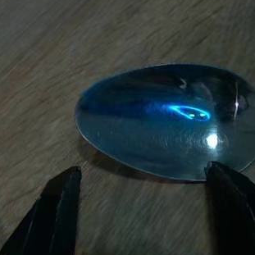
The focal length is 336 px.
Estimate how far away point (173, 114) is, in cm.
10.8
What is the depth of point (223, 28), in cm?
15.5
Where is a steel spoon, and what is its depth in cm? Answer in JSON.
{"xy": [172, 121], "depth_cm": 10.8}
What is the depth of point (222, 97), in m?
0.109
